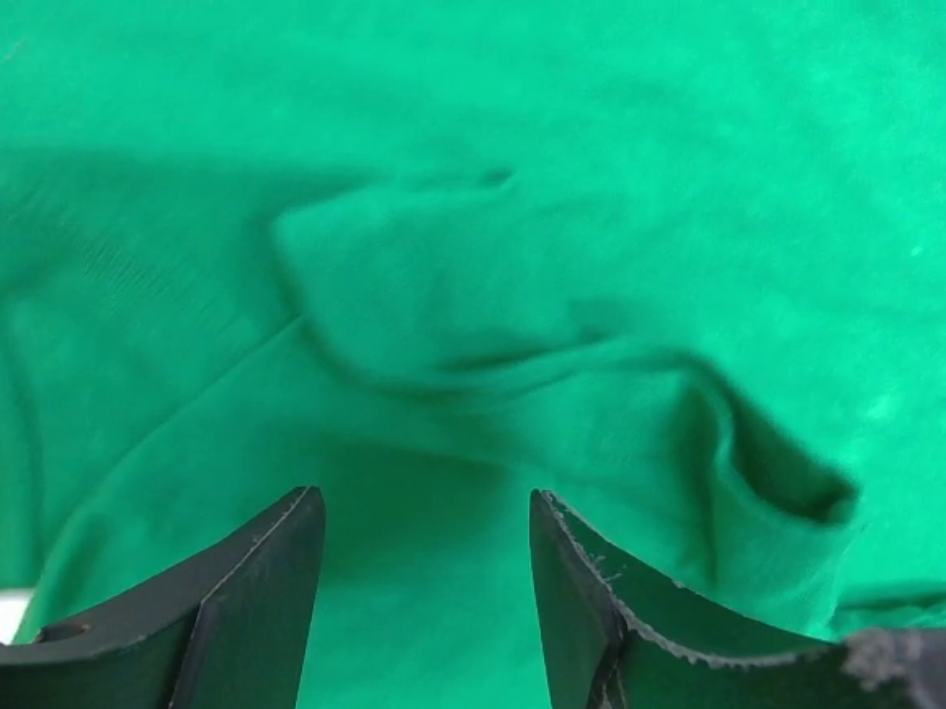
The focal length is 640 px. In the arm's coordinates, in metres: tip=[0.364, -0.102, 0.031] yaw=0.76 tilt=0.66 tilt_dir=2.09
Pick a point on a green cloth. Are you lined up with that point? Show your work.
Green cloth: pixel (433, 262)
Going straight down, the gripper lands at: (414, 479)
Error right in the image: about 0.005 m
Error up in the image: about 0.055 m
Image right, in the arm's axes = (cos(yaw), sin(yaw)) = (cos(0.76), sin(0.76)) = (0.725, 0.689)
Image up, in the arm's axes = (-sin(yaw), cos(yaw)) = (-0.689, 0.725)
Move = error right * image right + error up * image up = 0.005 * (0.725, 0.689) + 0.055 * (-0.689, 0.725) = (-0.034, 0.043) m
New position = tip + move = (0.364, -0.102) + (-0.034, 0.043) = (0.330, -0.059) m
Distance to move = sqrt((-0.034)^2 + 0.043^2) = 0.055 m
Lined up (within 0.02 m)? 0.055 >= 0.02, so no
